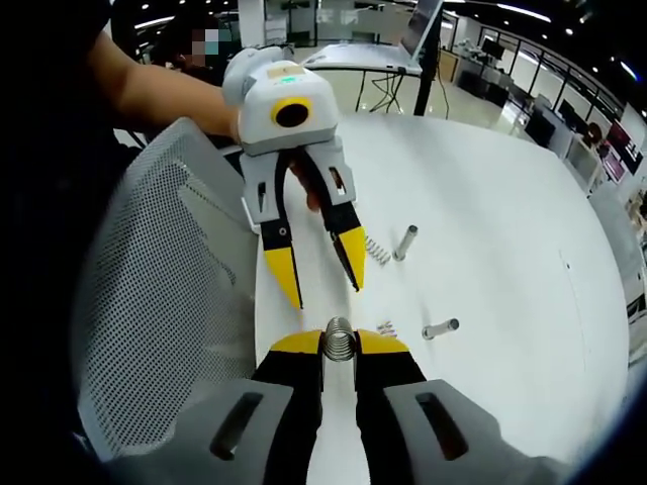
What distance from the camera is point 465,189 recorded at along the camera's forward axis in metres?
0.330

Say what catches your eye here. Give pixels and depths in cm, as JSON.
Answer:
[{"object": "coil", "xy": [341, 338], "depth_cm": 11.3}, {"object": "pin", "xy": [404, 241], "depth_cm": 22.6}]

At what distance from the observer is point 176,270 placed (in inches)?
7.20

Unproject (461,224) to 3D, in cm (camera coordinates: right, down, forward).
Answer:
(20.2, -2.3, 28.6)

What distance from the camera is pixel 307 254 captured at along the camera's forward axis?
0.262 metres

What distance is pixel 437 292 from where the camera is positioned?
0.757ft

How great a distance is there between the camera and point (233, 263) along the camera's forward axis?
293 millimetres

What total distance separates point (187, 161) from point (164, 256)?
0.113 metres

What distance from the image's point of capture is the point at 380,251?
0.856 feet

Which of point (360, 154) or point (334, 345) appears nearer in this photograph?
point (334, 345)

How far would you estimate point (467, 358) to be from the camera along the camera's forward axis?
0.183 meters

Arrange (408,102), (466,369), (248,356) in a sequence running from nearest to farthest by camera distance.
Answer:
(466,369), (248,356), (408,102)

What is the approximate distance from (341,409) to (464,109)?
3.704 meters

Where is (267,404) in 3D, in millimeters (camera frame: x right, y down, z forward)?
(-18, 47, 46)

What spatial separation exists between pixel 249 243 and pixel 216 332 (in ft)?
0.507

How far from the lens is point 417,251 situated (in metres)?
0.263

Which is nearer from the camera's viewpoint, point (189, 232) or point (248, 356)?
point (189, 232)

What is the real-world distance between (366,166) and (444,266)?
21.1cm
